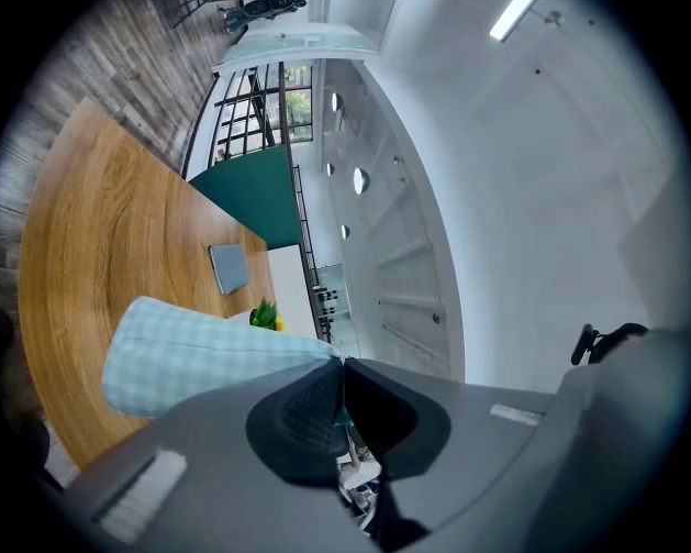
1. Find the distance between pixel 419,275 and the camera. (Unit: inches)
125.3
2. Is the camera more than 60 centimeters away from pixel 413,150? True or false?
true
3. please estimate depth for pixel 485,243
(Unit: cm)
131.9
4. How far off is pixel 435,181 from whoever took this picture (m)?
1.291
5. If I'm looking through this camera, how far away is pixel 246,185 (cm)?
88.1
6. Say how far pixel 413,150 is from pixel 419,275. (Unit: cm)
236.8
